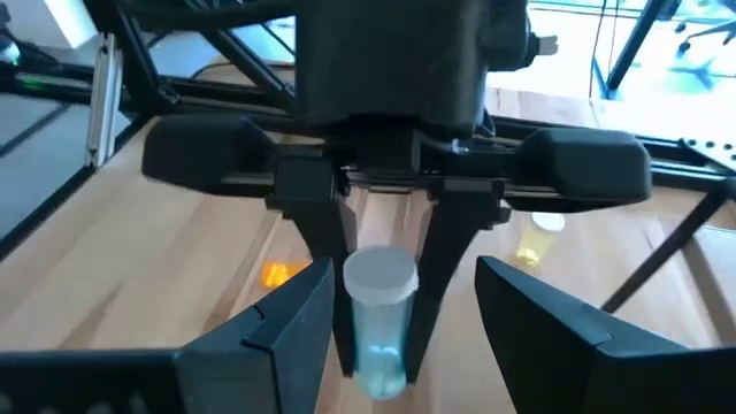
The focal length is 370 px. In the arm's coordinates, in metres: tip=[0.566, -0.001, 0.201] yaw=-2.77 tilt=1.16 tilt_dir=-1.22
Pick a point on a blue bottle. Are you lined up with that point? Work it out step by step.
Blue bottle: pixel (380, 311)
Going straight down, the gripper lands at: (397, 345)
Offset right in the image ~ -0.008 m
Offset up in the image ~ 0.004 m
Image right, in the arm's axes = (cos(yaw), sin(yaw)) = (cos(-2.77), sin(-2.77)) = (-0.932, -0.363)
Image up, in the arm's axes = (-sin(yaw), cos(yaw)) = (0.363, -0.932)
Move = offset right * image right + offset up * image up = -0.008 * (-0.932, -0.363) + 0.004 * (0.363, -0.932) = (0.009, -0.001) m
Target = tip + move = (0.566, -0.001) + (0.009, -0.001) = (0.575, -0.002) m
Length of the move = sqrt(0.009**2 + (-0.001)**2) = 0.009 m
Lined up (within 0.02 m)? 0.009 < 0.02, so yes
